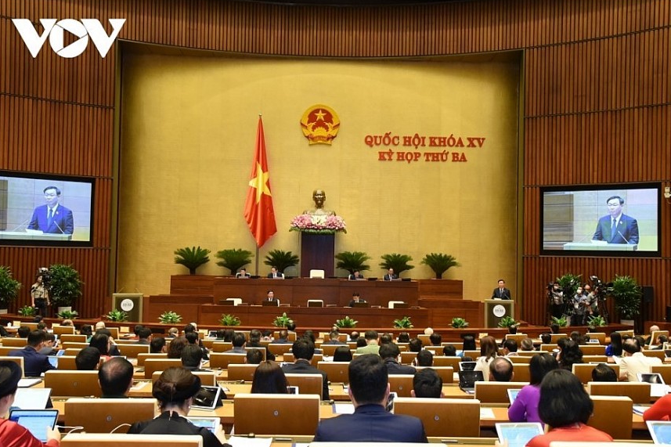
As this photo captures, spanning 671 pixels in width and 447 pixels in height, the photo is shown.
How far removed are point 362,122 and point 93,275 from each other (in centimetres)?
729

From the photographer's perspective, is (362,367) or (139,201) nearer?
(362,367)

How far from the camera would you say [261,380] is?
4178 mm

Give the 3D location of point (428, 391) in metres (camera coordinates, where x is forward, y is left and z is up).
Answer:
(4.36, -0.60, -1.07)

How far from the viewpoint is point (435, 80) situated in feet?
55.3

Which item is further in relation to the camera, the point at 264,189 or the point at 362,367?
the point at 264,189

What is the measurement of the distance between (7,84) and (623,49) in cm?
1329

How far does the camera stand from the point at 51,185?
49.1 ft

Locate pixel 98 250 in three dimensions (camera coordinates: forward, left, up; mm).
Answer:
(15501, 5392, -623)

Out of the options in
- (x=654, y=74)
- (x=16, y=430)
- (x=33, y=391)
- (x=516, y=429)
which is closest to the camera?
(x=16, y=430)

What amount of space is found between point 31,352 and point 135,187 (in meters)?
10.9

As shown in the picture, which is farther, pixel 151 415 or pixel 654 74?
pixel 654 74

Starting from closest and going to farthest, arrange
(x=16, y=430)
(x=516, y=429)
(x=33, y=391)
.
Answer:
(x=16, y=430), (x=516, y=429), (x=33, y=391)

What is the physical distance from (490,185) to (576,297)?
3.97 m

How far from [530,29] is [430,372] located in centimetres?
1325

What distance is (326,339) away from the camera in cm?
958

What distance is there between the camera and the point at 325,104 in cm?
1680

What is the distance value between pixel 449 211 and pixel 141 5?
8.79 m

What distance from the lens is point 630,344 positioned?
20.2 feet

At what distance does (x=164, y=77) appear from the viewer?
656 inches

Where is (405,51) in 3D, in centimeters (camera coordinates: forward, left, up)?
(1657, -169, 418)

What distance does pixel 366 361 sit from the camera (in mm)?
2826

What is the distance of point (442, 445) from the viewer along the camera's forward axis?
7.43 ft
